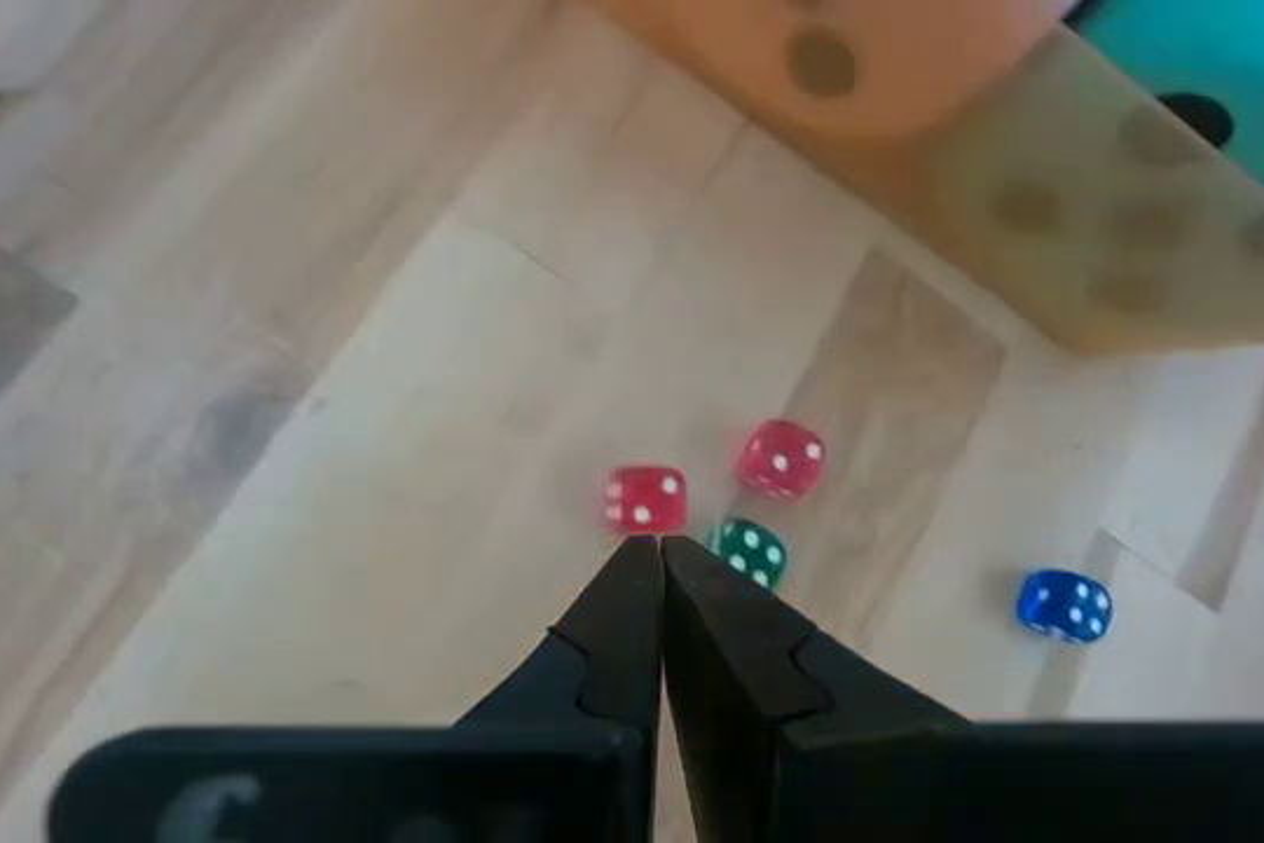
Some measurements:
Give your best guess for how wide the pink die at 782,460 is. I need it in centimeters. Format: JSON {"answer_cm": 1.6}
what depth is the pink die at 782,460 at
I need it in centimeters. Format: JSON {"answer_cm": 16.0}
